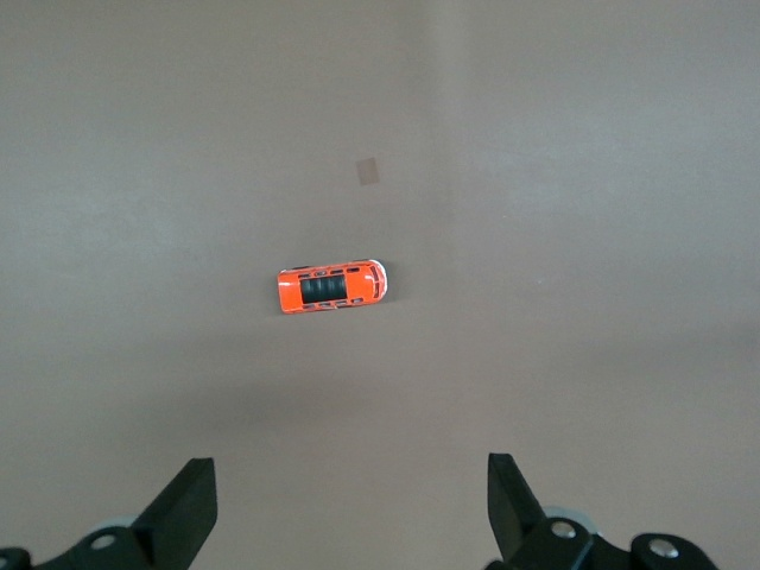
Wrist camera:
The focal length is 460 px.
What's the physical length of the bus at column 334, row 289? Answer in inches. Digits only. 4.6
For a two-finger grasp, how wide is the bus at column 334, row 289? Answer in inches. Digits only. 1.9
